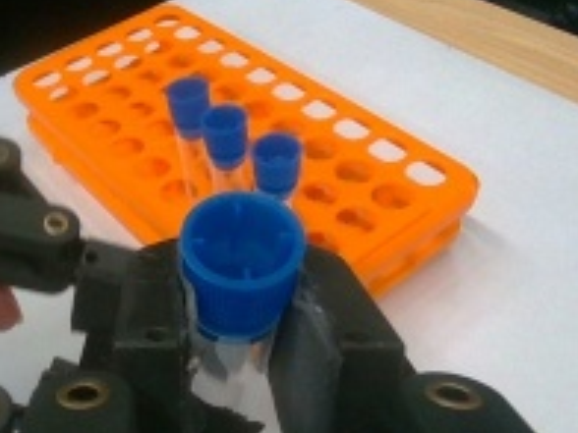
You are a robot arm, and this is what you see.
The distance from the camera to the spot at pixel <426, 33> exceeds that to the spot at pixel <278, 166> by 0.310 m.
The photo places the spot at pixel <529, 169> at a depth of 0.381 m.
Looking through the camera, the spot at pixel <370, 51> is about 0.466 m away.
